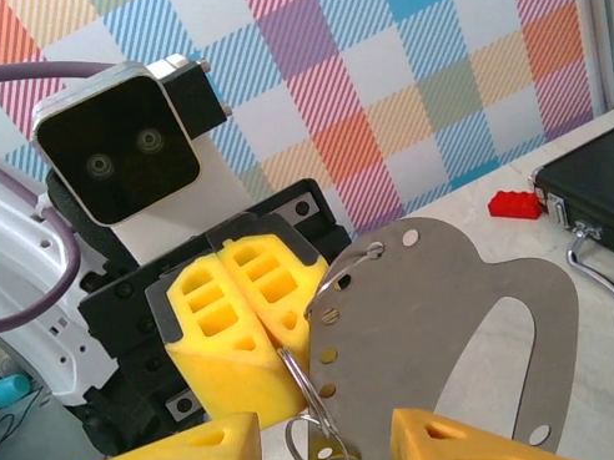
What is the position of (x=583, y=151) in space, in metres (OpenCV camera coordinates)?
(0.321, -0.091, 0.564)

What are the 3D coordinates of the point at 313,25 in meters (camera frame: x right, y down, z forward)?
(0.010, -0.277, 0.677)

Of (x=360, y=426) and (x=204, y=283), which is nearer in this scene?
(x=360, y=426)

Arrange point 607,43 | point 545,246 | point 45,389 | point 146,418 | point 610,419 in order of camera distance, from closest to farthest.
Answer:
point 610,419
point 146,418
point 545,246
point 607,43
point 45,389

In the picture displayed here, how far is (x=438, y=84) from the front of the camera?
2.433 feet

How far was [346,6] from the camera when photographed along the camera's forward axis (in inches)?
26.58

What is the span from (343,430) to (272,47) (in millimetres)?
639

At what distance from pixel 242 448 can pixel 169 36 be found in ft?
2.188

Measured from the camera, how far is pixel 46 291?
0.329 metres

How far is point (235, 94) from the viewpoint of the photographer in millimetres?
696

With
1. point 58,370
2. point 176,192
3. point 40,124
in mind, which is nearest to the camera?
point 40,124

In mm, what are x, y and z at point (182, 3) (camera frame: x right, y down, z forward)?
(-159, -290, 641)

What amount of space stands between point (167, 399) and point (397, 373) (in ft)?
0.343

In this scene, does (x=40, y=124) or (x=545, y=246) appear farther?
(x=545, y=246)

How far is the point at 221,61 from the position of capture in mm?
675

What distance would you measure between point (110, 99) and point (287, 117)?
0.582 m

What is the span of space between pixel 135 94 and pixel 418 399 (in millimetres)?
123

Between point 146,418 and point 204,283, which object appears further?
point 146,418

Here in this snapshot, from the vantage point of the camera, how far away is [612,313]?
44.5 centimetres

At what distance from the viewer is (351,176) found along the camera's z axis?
77.7 cm

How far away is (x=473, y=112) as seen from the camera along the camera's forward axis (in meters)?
0.771

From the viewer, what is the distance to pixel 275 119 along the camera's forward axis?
2.357 ft

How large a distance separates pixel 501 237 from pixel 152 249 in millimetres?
521
